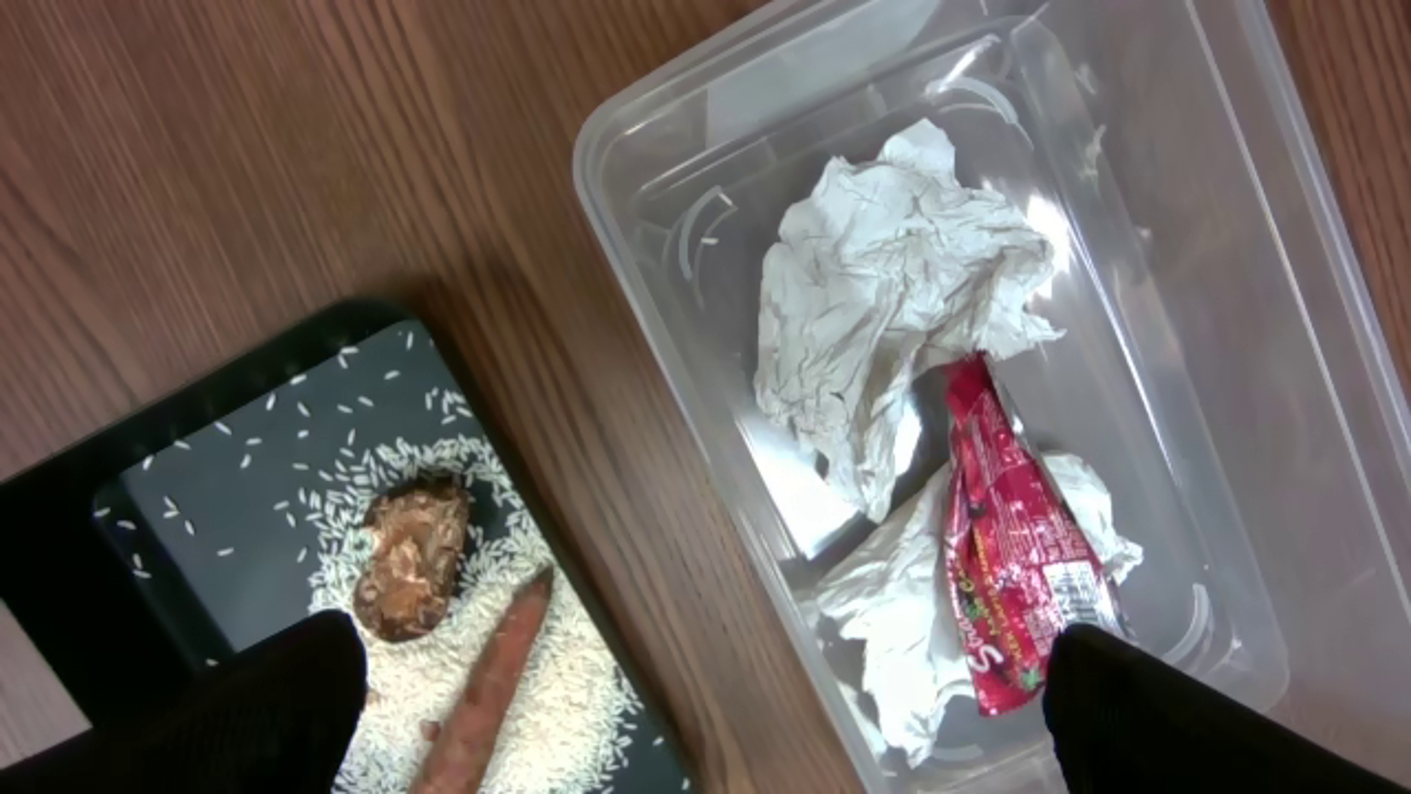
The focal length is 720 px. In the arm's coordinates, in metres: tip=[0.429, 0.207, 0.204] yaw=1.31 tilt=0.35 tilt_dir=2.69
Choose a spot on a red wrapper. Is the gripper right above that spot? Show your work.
Red wrapper: pixel (1026, 581)
Going straight down, the gripper lands at: (672, 421)
Error right in the picture ≈ 0.135 m
Error up in the picture ≈ -0.055 m
Picture right, in the arm's axes = (cos(yaw), sin(yaw)) = (cos(1.31), sin(1.31)) = (0.258, 0.966)
Picture up, in the arm's axes = (-sin(yaw), cos(yaw)) = (-0.966, 0.258)
Move = error right · picture right + error up · picture up = 0.135 · (0.258, 0.966) + (-0.055) · (-0.966, 0.258) = (0.088, 0.116) m
Target = tip + move = (0.429, 0.207) + (0.088, 0.116) = (0.517, 0.323) m
Length of the move = √(0.088² + 0.116²) = 0.146 m
Lined up (within 0.02 m)? 0.146 ≥ 0.02, so no
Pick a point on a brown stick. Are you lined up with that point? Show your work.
Brown stick: pixel (457, 759)
Going straight down, the gripper lands at: (672, 421)
Error right in the picture ≈ -0.087 m
Error up in the picture ≈ -0.134 m
Picture right, in the arm's axes = (cos(yaw), sin(yaw)) = (cos(1.31), sin(1.31)) = (0.258, 0.966)
Picture up, in the arm's axes = (-sin(yaw), cos(yaw)) = (-0.966, 0.258)
Move = error right · picture right + error up · picture up = -0.087 · (0.258, 0.966) + (-0.134) · (-0.966, 0.258) = (0.107, -0.119) m
Target = tip + move = (0.429, 0.207) + (0.107, -0.119) = (0.536, 0.088) m
Length of the move = √(0.107² + (-0.119)²) = 0.160 m
Lined up (within 0.02 m)? 0.160 ≥ 0.02, so no
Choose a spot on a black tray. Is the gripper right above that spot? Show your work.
Black tray: pixel (128, 636)
Going straight down, the gripper lands at: (672, 421)
Error right in the picture ≈ -0.227 m
Error up in the picture ≈ -0.089 m
Picture right, in the arm's axes = (cos(yaw), sin(yaw)) = (cos(1.31), sin(1.31)) = (0.258, 0.966)
Picture up, in the arm's axes = (-sin(yaw), cos(yaw)) = (-0.966, 0.258)
Move = error right · picture right + error up · picture up = -0.227 · (0.258, 0.966) + (-0.089) · (-0.966, 0.258) = (0.027, -0.242) m
Target = tip + move = (0.429, 0.207) + (0.027, -0.242) = (0.456, -0.035) m
Length of the move = √(0.027² + (-0.242)²) = 0.244 m
Lined up (within 0.02 m)? 0.244 ≥ 0.02, so no
